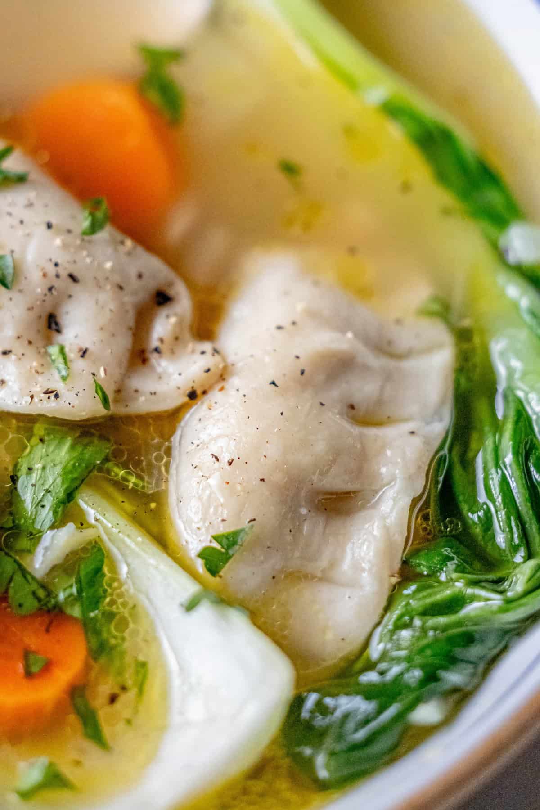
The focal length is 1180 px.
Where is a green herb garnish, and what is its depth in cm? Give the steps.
Location: (98, 609)
Edge pixels: (92, 547), (114, 668)
Size in the image = sqrt((114 - 92)**2 + (668 - 547)**2) = 123 px
True size ~ 1.9 cm
Depth = focal length * true size / size in the image = 1180 * 1.9 / 123 = 18.2 cm
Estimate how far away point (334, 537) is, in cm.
19.0
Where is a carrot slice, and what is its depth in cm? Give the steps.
Location: (108, 150)
Edge pixels: (47, 93), (168, 205)
Size in the image = sqrt((168 - 47)**2 + (205 - 93)**2) = 165 px
True size ~ 3.3 cm
Depth = focal length * true size / size in the image = 1180 * 3.3 / 165 = 23.6 cm
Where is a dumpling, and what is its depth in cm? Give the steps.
Location: (312, 457)
Edge pixels: (299, 668), (328, 285)
Size in the image = sqrt((328 - 299)**2 + (668 - 285)**2) = 384 px
True size ~ 6.2 cm
Depth = focal length * true size / size in the image = 1180 * 6.2 / 384 = 19.1 cm
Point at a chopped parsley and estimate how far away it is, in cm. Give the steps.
Location: (52, 474)
Edge pixels: (15, 528), (82, 431)
Size in the image = sqrt((82 - 15)**2 + (528 - 431)**2) = 118 px
True size ~ 1.9 cm
Depth = focal length * true size / size in the image = 1180 * 1.9 / 118 = 19.0 cm
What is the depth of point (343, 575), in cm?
18.8
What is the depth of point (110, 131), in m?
0.239
